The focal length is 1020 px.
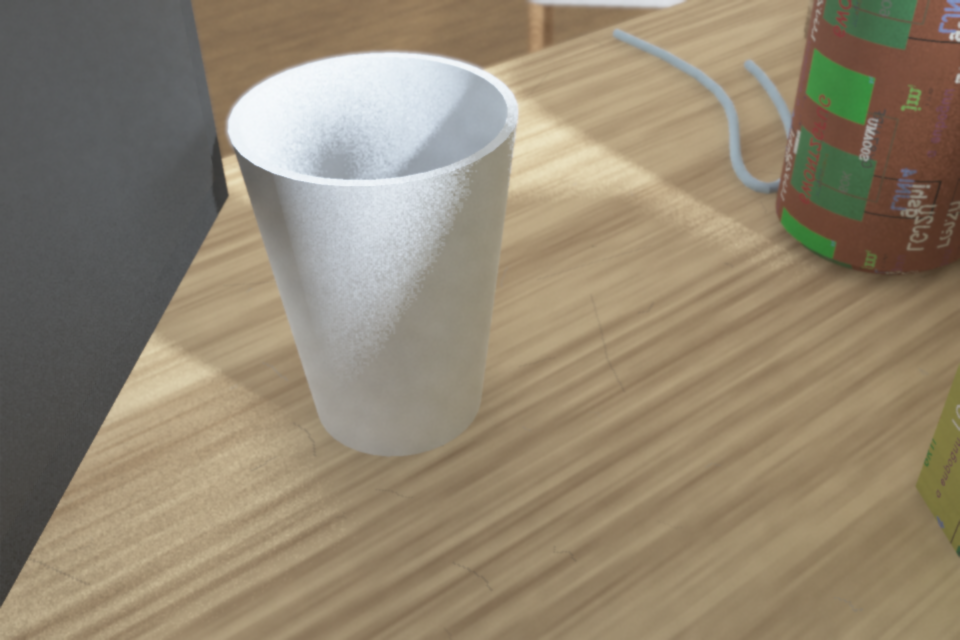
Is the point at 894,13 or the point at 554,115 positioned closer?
the point at 894,13

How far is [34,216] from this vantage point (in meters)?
0.196

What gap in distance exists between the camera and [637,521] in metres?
0.314

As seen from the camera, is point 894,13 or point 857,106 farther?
point 857,106

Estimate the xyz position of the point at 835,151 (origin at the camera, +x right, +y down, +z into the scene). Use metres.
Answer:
(0.135, -0.064, 0.389)

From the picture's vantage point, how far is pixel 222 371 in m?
0.373

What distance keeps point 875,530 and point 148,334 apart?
0.218 meters

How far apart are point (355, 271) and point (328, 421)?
0.077 m

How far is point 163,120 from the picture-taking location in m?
0.255

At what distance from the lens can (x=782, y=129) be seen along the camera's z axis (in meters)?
0.512

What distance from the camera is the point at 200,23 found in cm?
293.0

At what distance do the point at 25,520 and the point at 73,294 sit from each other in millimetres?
47

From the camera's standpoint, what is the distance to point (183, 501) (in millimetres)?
323

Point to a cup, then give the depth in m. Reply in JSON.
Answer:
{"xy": [383, 244], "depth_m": 0.274}

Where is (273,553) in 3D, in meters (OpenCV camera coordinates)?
(-0.062, 0.070, 0.306)

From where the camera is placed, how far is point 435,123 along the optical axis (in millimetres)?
330

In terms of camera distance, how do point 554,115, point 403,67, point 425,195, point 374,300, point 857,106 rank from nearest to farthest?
point 425,195 < point 374,300 < point 403,67 < point 857,106 < point 554,115

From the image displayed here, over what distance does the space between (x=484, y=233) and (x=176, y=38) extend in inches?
3.80
